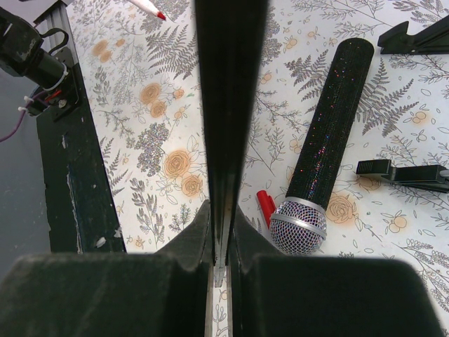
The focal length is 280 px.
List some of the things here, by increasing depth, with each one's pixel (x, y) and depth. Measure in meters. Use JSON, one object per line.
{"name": "black glittery microphone", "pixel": [298, 225], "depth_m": 0.228}
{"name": "red pen", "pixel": [266, 203], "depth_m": 0.287}

